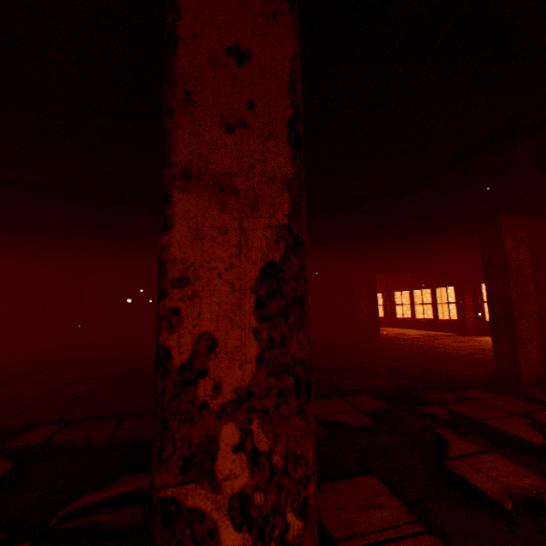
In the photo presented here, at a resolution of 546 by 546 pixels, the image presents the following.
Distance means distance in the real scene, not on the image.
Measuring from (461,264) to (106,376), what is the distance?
38.8 ft

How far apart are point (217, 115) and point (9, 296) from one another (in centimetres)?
923

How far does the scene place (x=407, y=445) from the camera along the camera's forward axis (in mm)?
2480

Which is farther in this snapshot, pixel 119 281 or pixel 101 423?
pixel 119 281

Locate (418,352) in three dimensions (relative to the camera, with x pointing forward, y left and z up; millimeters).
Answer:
(6723, -3582, -1964)

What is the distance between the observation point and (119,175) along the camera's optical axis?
120 inches

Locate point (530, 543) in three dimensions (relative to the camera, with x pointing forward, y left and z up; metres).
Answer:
(1.44, -1.36, -1.43)

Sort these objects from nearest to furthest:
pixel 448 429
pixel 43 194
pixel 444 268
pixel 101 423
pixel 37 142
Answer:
pixel 37 142 < pixel 448 429 < pixel 101 423 < pixel 43 194 < pixel 444 268

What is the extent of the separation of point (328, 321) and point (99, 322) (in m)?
6.77

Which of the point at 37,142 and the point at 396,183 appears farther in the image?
the point at 396,183

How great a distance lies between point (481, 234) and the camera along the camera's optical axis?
491 cm

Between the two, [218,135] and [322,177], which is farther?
[322,177]

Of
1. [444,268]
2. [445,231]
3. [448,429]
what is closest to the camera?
[448,429]

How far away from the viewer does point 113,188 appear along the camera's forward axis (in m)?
3.41

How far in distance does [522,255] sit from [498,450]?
3708mm

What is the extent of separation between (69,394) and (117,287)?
13.9ft

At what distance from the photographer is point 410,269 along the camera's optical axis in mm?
9992

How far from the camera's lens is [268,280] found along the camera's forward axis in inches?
29.1

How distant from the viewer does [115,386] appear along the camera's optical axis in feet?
14.2

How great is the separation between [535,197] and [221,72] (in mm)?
4969

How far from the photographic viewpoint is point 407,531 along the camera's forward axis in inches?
58.1

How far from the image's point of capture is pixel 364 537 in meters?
1.44

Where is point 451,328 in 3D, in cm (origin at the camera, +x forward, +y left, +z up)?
(1138, -745, -233)
